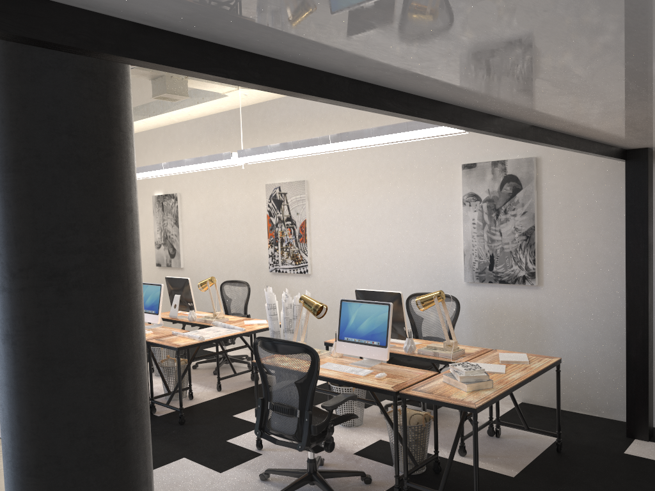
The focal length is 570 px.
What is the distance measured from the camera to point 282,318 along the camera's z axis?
19.1 ft

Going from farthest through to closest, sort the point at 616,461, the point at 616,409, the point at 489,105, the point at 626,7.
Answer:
the point at 616,409 → the point at 616,461 → the point at 489,105 → the point at 626,7

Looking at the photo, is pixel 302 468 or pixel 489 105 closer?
pixel 489 105

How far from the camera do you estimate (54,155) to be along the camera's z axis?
1905mm

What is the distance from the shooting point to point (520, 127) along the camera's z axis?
288cm

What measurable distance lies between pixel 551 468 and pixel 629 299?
1466 millimetres

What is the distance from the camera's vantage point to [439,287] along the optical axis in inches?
236

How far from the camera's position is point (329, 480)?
397cm

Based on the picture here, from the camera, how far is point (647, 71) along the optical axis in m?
1.92

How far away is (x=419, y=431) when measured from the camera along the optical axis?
4.11 meters

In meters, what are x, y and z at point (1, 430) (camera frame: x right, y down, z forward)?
(-1.17, 0.63, 2.04)

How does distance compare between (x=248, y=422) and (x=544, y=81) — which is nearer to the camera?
(x=544, y=81)

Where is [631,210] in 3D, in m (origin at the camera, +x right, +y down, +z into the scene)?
(2.36, -0.34, 4.39)

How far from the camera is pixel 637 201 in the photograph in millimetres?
4363

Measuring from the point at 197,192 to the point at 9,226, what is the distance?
6.87 metres

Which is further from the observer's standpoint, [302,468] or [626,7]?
[302,468]

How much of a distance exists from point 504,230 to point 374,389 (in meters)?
2.47

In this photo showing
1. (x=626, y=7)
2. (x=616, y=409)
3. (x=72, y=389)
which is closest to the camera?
(x=626, y=7)

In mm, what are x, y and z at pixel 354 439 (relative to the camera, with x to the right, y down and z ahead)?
(225, 1531, 4685)

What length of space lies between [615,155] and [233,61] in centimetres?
357

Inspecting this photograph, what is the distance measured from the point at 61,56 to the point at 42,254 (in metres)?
0.67

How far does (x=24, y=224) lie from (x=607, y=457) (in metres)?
4.14

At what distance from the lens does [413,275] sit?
619 centimetres
